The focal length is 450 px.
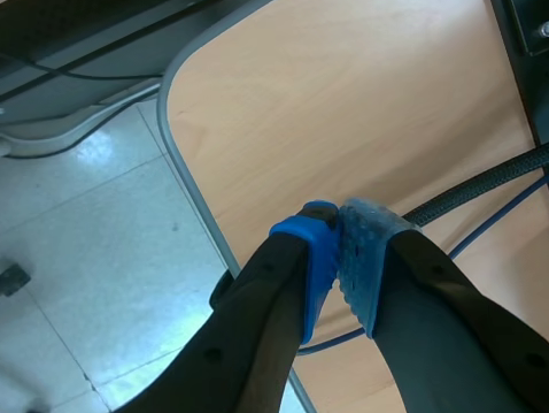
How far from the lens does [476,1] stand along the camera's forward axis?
0.980 ft

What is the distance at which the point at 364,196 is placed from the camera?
32.8cm

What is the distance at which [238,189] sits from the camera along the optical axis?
325 millimetres

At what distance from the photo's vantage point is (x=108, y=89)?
860 mm

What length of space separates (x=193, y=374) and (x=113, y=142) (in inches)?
41.82

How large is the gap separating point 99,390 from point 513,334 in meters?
1.33

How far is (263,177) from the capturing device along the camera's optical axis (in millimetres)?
324

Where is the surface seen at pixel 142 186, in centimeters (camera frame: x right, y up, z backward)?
(-30.8, 4.6, -108.0)

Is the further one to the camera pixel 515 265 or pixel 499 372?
pixel 515 265

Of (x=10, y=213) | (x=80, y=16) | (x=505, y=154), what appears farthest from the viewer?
(x=10, y=213)

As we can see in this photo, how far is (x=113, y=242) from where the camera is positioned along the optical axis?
1.11m

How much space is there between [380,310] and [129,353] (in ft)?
3.94

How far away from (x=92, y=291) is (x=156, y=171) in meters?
0.35

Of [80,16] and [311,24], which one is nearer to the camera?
[311,24]

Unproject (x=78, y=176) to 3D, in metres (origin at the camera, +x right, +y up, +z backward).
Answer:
(-0.453, 0.070, -1.068)

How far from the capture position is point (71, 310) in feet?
3.78

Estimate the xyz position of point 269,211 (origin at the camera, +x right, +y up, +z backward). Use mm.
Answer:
(-3, -3, -330)

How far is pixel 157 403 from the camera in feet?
0.20

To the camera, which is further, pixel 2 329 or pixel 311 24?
pixel 2 329

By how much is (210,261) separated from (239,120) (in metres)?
0.85

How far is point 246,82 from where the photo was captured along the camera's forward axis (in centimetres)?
30.7

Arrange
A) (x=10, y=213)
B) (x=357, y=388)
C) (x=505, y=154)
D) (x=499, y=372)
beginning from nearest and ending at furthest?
(x=499, y=372)
(x=505, y=154)
(x=357, y=388)
(x=10, y=213)

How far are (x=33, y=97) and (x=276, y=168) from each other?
18.60 inches
